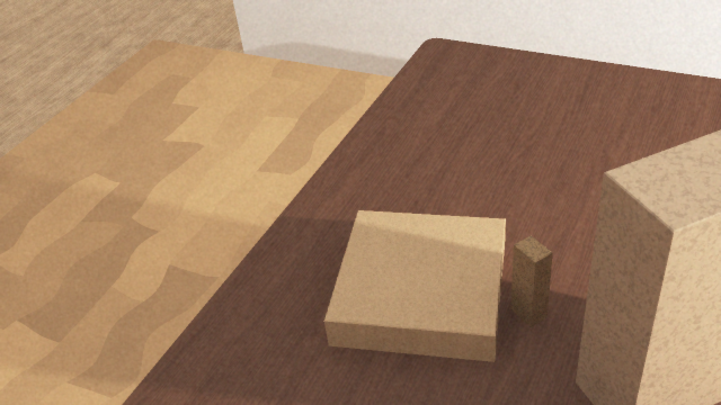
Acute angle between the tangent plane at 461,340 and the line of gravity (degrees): 0 degrees
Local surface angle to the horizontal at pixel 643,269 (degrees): 90 degrees
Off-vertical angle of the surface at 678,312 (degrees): 0 degrees
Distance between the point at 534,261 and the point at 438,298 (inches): 3.2 inches
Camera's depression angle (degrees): 40 degrees
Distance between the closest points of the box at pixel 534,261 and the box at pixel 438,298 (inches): 0.4 inches
